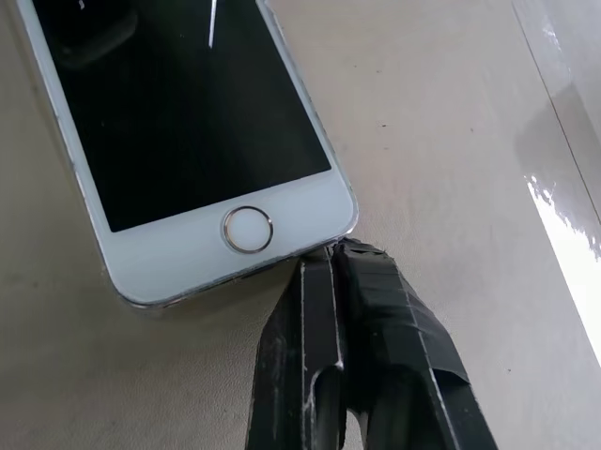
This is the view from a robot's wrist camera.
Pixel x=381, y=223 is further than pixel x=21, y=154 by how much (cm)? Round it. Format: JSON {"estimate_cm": 3}
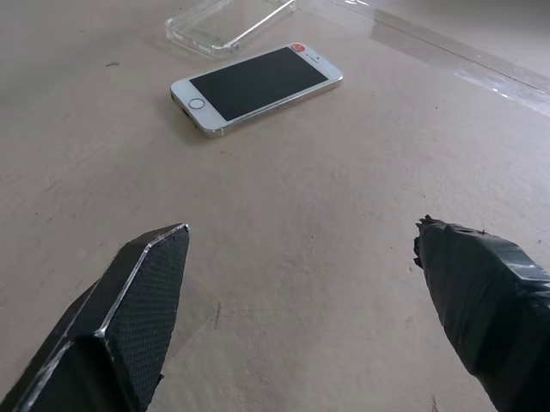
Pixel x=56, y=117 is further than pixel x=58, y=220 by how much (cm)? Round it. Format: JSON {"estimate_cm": 4}
